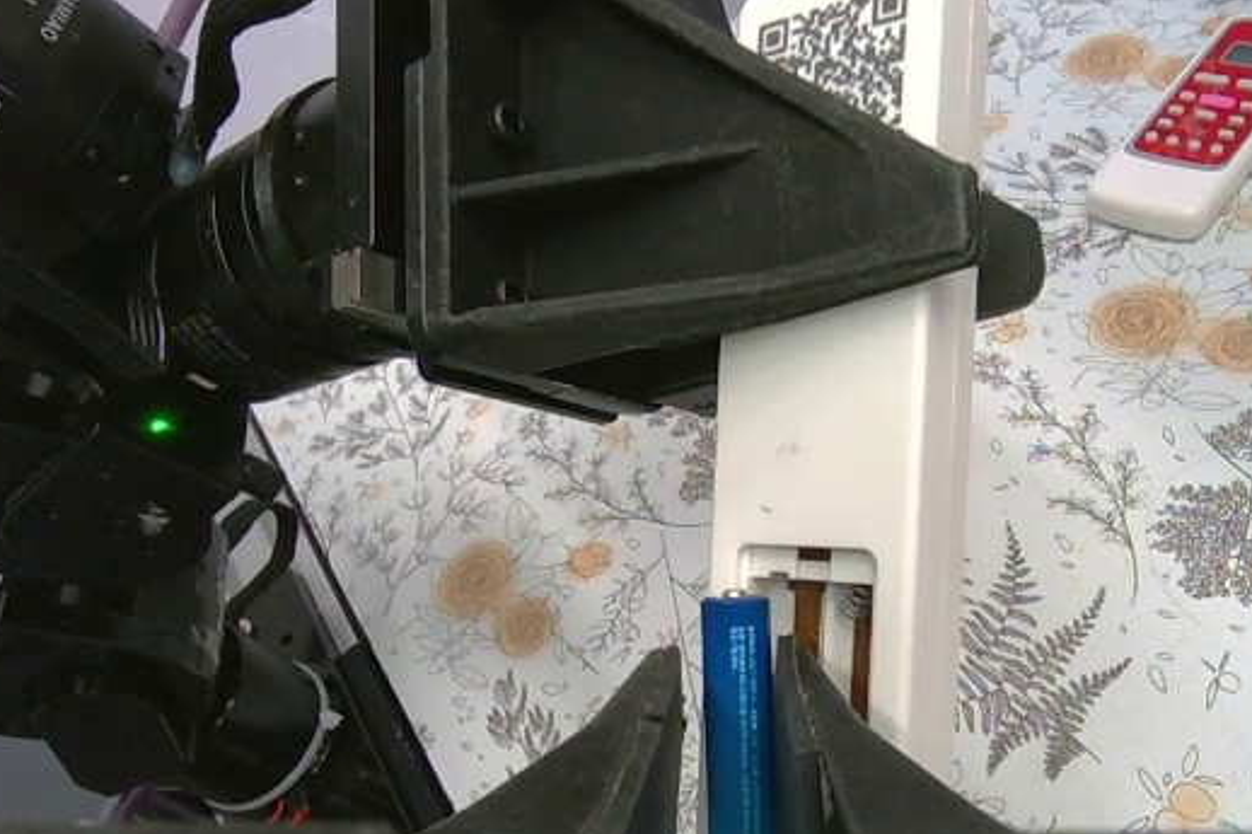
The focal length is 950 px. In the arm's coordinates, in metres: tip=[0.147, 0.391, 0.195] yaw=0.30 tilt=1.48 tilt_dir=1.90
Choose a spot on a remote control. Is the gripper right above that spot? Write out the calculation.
Remote control: at (847, 467)
Spot straight below the gripper: (729, 671)
Error right in the picture ≈ 0.026 m
Error up in the picture ≈ 0.016 m
Picture right, in the arm's axes = (cos(yaw), sin(yaw)) = (cos(0.30), sin(0.30)) = (0.955, 0.296)
Picture up, in the arm's axes = (-sin(yaw), cos(yaw)) = (-0.296, 0.955)
Move = error right × picture right + error up × picture up = 0.026 × (0.955, 0.296) + 0.016 × (-0.296, 0.955) = (0.020, 0.023) m
Goal = tip + move = (0.147, 0.391) + (0.020, 0.023) = (0.167, 0.414) m
Distance to move = √(0.020² + 0.023²) = 0.030 m
Lined up (within 0.02 m)? 0.030 ≥ 0.02, so no
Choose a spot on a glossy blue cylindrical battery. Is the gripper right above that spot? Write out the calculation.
Glossy blue cylindrical battery: at (738, 743)
Spot straight below the gripper: (729, 671)
Error right in the picture ≈ 0.004 m
Error up in the picture ≈ -0.016 m
Picture right, in the arm's axes = (cos(yaw), sin(yaw)) = (cos(0.30), sin(0.30)) = (0.955, 0.296)
Picture up, in the arm's axes = (-sin(yaw), cos(yaw)) = (-0.296, 0.955)
Move = error right × picture right + error up × picture up = 0.004 × (0.955, 0.296) + (-0.016) × (-0.296, 0.955) = (0.009, -0.014) m
Goal = tip + move = (0.147, 0.391) + (0.009, -0.014) = (0.156, 0.377) m
Distance to move = √(0.009² + (-0.014)²) = 0.017 m
Lined up (within 0.02 m)? 0.017 < 0.02, so yes
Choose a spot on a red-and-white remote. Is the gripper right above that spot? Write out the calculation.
Red-and-white remote: at (1221, 117)
Spot straight below the gripper: (729, 671)
Error right in the picture ≈ 0.167 m
Error up in the picture ≈ 0.318 m
Picture right, in the arm's axes = (cos(yaw), sin(yaw)) = (cos(0.30), sin(0.30)) = (0.955, 0.296)
Picture up, in the arm's axes = (-sin(yaw), cos(yaw)) = (-0.296, 0.955)
Move = error right × picture right + error up × picture up = 0.167 × (0.955, 0.296) + 0.318 × (-0.296, 0.955) = (0.065, 0.353) m
Goal = tip + move = (0.147, 0.391) + (0.065, 0.353) = (0.212, 0.744) m
Distance to move = √(0.065² + 0.353²) = 0.359 m
Lined up (within 0.02 m)? 0.359 ≥ 0.02, so no
